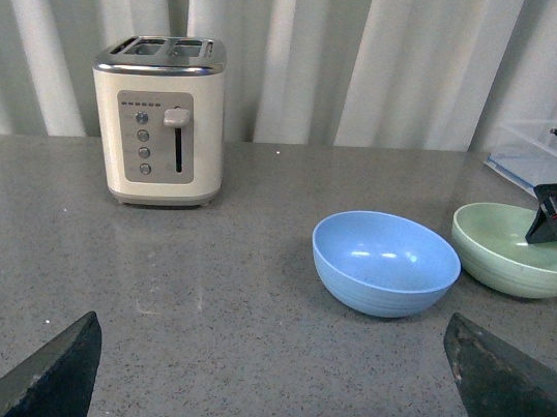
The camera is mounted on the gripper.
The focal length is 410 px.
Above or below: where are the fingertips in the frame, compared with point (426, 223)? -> below
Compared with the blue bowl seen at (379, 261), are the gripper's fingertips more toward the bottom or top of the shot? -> bottom
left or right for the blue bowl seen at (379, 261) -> right
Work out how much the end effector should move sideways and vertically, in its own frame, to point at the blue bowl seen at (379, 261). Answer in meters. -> right by 0.150, down by 0.168
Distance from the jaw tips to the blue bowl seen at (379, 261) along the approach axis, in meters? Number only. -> 0.291
